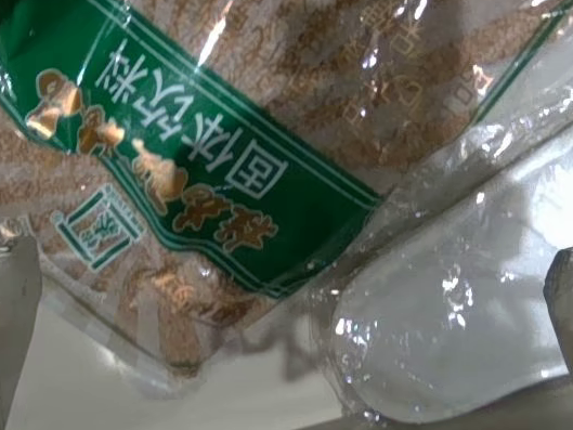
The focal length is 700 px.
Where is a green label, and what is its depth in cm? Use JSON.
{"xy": [242, 197], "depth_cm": 27.1}
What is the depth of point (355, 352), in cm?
31.6
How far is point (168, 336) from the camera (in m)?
0.332
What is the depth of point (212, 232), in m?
0.282
